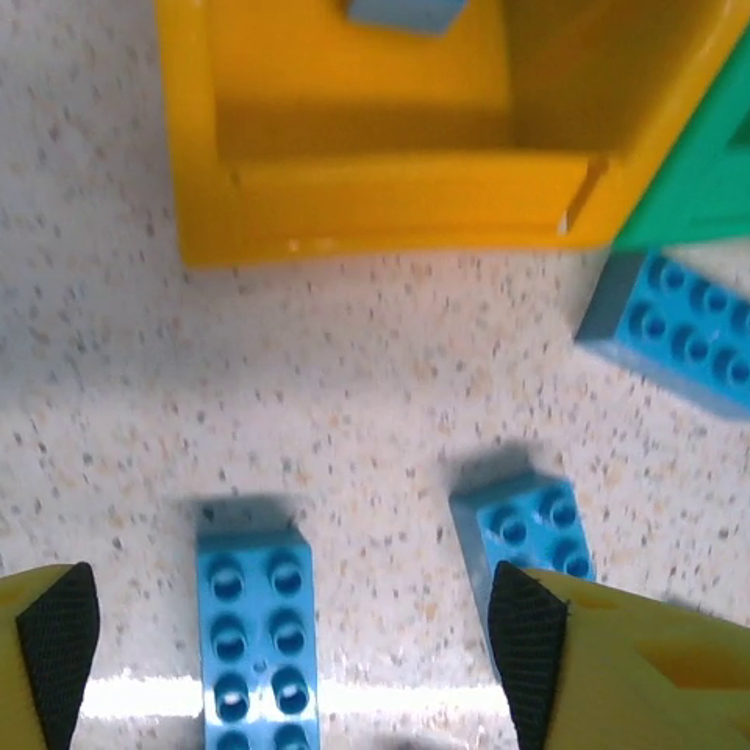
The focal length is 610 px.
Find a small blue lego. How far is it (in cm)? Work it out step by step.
Location: (521, 519)
Edges: (465, 565), (583, 533)
Size in the image = sqrt((583 - 465)**2 + (565 - 533)**2) = 122 px
Actual size ~ 3.6 cm
Depth = focal length * actual size / size in the image = 610 * 3.6 / 122 = 18.0 cm
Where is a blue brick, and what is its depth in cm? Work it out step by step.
Location: (257, 577)
Edges: (200, 645), (314, 639)
Size in the image = sqrt((314 - 200)**2 + (645 - 639)**2) = 114 px
Actual size ~ 3.1 cm
Depth = focal length * actual size / size in the image = 610 * 3.1 / 114 = 16.6 cm
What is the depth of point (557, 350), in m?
0.199
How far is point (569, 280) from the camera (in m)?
0.200
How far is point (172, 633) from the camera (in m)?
0.179
